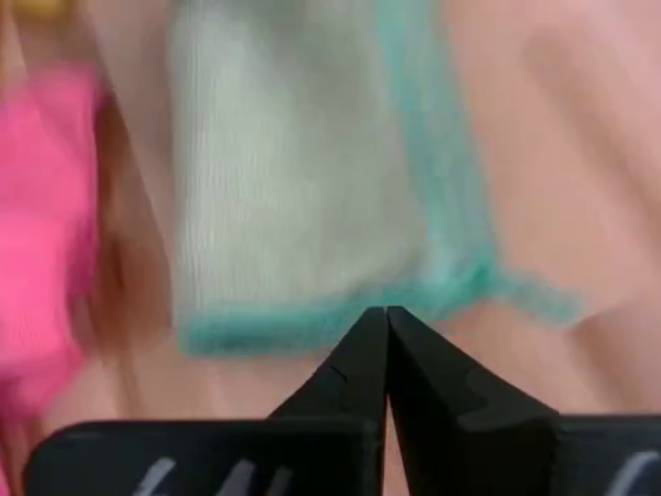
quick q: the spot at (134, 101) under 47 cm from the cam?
Yes
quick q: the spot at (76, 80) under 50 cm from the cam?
Yes
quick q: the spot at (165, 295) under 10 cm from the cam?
No
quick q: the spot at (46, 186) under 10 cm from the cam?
No
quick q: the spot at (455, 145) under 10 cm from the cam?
No
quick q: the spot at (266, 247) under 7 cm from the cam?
No
